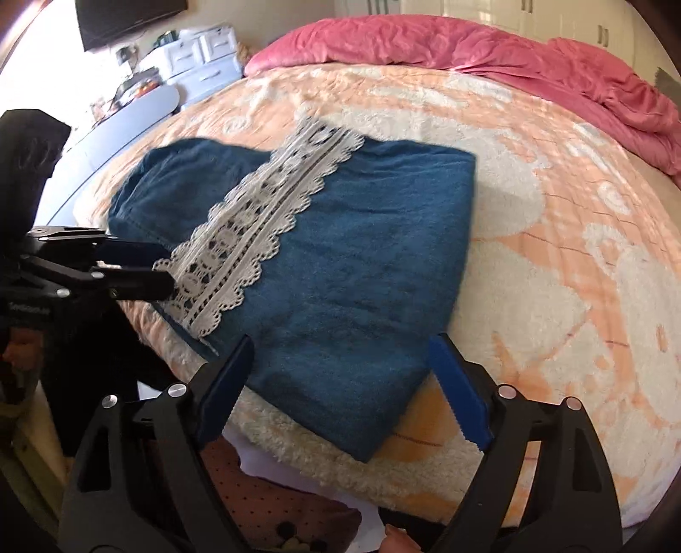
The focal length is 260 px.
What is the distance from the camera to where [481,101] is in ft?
1.159

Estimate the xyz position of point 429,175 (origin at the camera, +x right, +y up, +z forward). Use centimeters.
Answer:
(6.7, 7.3, 18.0)

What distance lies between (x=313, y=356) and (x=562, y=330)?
0.150 metres

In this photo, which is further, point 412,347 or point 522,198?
point 522,198

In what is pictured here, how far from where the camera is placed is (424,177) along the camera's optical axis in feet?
0.592

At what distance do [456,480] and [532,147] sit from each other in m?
0.374

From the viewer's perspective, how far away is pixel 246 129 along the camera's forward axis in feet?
1.141

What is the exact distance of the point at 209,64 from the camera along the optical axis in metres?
1.046

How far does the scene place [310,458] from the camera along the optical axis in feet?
0.392

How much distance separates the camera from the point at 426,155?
0.629 feet

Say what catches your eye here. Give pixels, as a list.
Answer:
- crumpled pink duvet (468, 43)

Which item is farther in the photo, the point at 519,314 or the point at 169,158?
the point at 169,158

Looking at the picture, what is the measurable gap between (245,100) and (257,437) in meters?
0.594

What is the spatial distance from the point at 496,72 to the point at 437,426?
0.854 metres

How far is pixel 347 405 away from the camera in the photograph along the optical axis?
4.22 inches

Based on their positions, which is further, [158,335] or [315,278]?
[158,335]

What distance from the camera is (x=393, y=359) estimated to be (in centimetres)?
11.8

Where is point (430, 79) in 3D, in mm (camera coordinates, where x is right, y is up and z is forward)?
(196, 416, 430)
